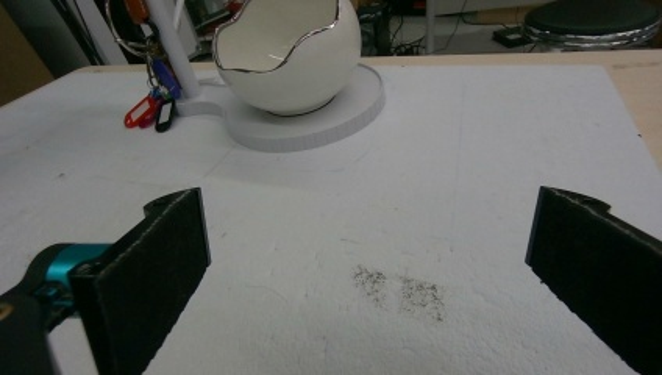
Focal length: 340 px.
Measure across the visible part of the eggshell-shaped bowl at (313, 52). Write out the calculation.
True size ≈ 13.0 cm
Edges: (214, 57), (359, 57)
Size in pixels = 359 - 214 = 145 px
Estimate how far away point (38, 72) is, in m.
1.41
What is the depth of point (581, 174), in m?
0.23
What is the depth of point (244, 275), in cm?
20.8
